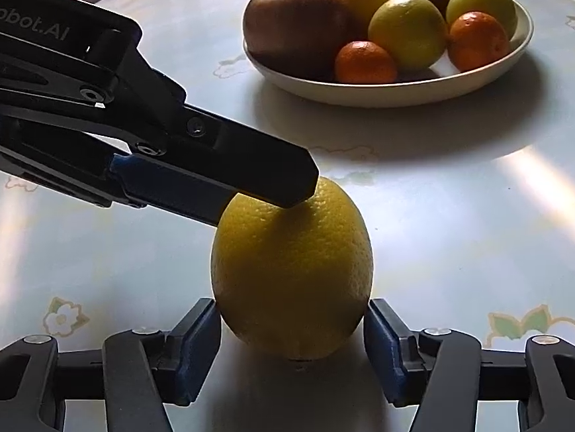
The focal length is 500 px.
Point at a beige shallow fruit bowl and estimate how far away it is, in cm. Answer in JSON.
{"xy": [441, 83], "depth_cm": 24.5}
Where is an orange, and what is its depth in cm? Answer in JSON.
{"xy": [478, 41], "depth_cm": 26.1}
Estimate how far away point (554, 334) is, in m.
0.156
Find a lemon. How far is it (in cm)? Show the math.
Location: (290, 274)
Opposite edges: (213, 289), (371, 258)
Size in pixels = sqrt((371 - 213)**2 + (289 - 258)**2) = 161 px
True size ~ 4.3 cm
Depth = focal length * true size / size in pixels = 500 * 4.3 / 161 = 13.4 cm
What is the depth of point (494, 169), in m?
0.227
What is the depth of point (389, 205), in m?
0.223
